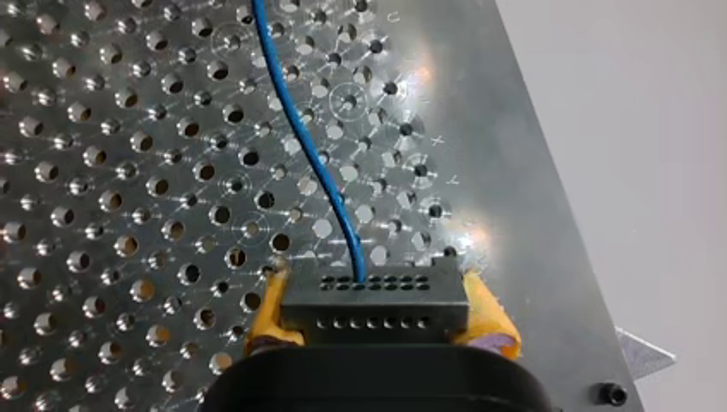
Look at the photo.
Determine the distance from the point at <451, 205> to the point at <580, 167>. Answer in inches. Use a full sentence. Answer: The direct distance between the point at <451, 205> and the point at <580, 167> works out to 2.7 inches.
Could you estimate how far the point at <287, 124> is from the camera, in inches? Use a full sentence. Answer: The camera's distance to the point at <287, 124> comes out to 9.0 inches.
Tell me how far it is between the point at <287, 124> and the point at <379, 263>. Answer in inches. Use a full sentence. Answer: From the point at <287, 124> to the point at <379, 263> it is 2.9 inches.
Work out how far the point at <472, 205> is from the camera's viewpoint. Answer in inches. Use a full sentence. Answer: The camera's distance to the point at <472, 205> comes out to 9.3 inches.
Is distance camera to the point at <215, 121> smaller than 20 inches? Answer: Yes
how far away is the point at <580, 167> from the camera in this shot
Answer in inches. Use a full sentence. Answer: The photo places the point at <580, 167> at a depth of 9.8 inches.
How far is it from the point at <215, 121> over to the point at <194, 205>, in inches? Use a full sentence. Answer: The actual distance between the point at <215, 121> and the point at <194, 205> is close to 1.5 inches.
